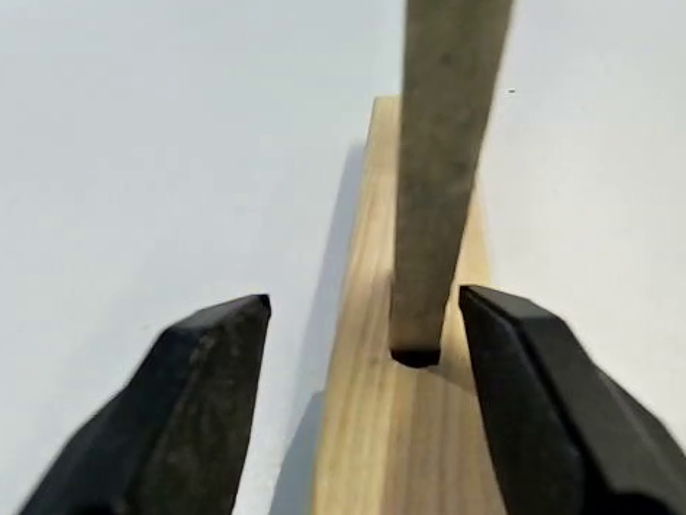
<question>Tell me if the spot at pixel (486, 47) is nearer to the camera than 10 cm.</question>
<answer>Yes</answer>
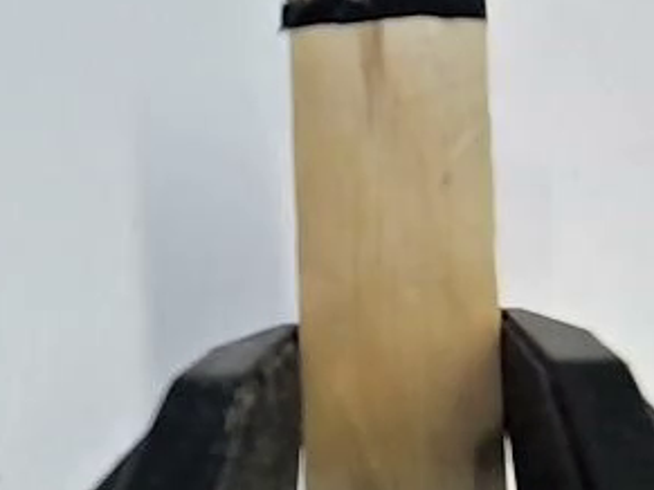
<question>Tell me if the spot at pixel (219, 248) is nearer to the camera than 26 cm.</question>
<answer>Yes</answer>
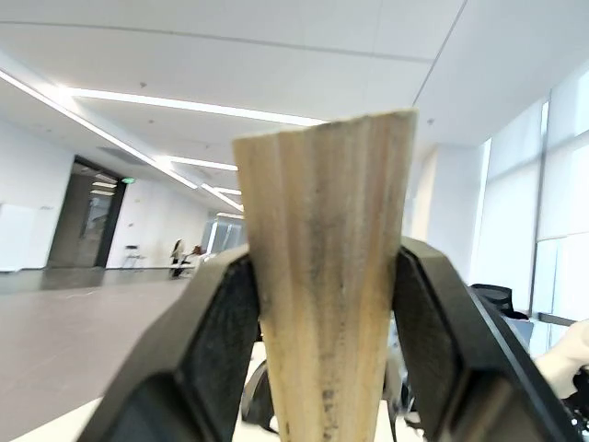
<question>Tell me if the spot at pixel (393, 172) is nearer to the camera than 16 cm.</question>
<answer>Yes</answer>
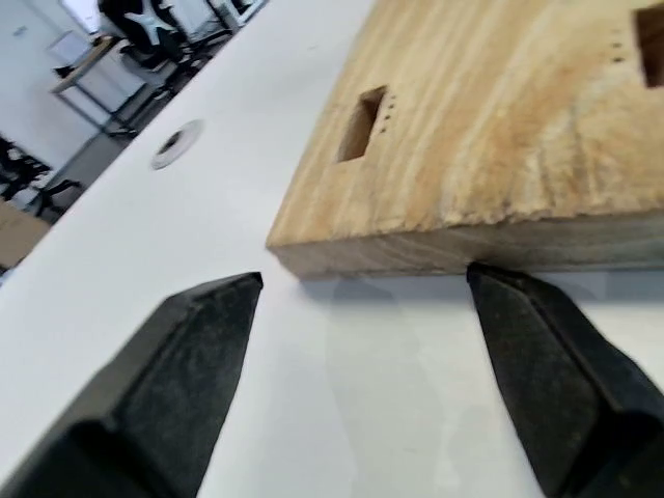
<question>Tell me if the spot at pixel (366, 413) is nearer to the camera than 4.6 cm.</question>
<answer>No</answer>
